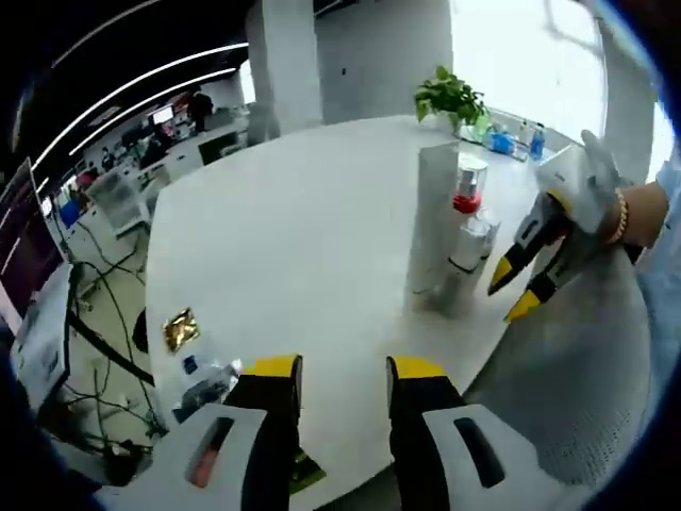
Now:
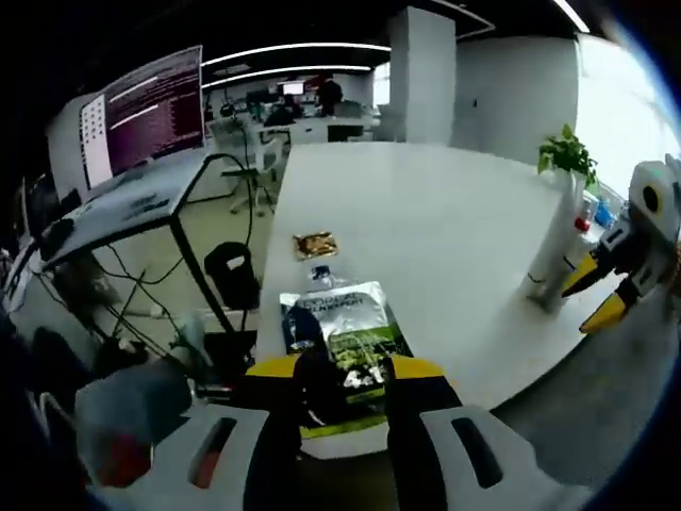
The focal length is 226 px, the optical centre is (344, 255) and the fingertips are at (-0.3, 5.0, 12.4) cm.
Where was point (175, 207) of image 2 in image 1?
[63, 360]
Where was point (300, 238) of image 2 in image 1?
[167, 327]
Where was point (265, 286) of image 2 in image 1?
[156, 393]
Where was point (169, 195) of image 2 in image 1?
[56, 345]
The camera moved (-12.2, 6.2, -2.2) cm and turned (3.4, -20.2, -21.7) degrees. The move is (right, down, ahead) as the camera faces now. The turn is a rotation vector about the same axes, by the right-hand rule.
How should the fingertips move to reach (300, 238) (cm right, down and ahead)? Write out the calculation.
Same point in image 1: (167, 327)
Lens distortion: too large to triangulate
Depth ≈ 35.0 cm
Right of the camera ≈ -7.0 cm
Down from the camera ≈ -2.5 cm
Offset = (right, down, depth) - fingertips = (-7.0, -2.5, 35.0) - (-0.3, 5.0, 12.4) = (-6.7, -7.5, 22.6) cm
Would closing now pinch that exact spot? no
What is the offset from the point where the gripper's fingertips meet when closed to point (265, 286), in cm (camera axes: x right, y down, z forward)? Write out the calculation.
Same point in image 1: (156, 393)
Lens distortion: too large to triangulate
Depth ≈ 26.9 cm
Right of the camera ≈ -10.0 cm
Down from the camera ≈ 4.0 cm
Offset = (right, down, depth) - fingertips = (-10.0, 4.0, 26.9) - (-0.3, 5.0, 12.4) = (-9.7, -1.0, 14.5) cm
Would closing now pinch that exact spot? no
